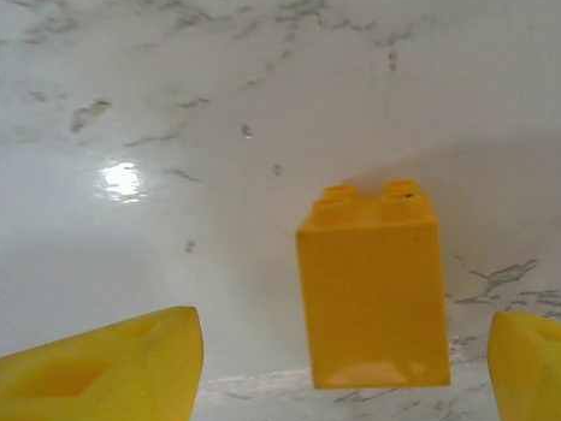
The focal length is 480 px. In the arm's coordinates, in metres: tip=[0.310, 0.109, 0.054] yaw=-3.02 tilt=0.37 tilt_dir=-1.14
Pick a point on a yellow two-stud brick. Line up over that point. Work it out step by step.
Yellow two-stud brick: at (376, 286)
Going straight down, the gripper lands at: (352, 310)
Offset right in the image ≈ 0.005 m
Offset up in the image ≈ 0.005 m
Image right, in the arm's axes = (cos(yaw), sin(yaw)) = (cos(-3.02), sin(-3.02)) = (-0.993, -0.121)
Image up, in the arm's axes = (-sin(yaw), cos(yaw)) = (0.121, -0.993)
Move = offset right × image right + offset up × image up = 0.005 × (-0.993, -0.121) + 0.005 × (0.121, -0.993) = (-0.004, -0.006) m
New position = tip + move = (0.310, 0.109) + (-0.004, -0.006) = (0.306, 0.103) m
Distance to move = √((-0.004)² + (-0.006)²) = 0.007 m
Lined up before the move (within 0.02 m)? 0.007 < 0.02, so yes
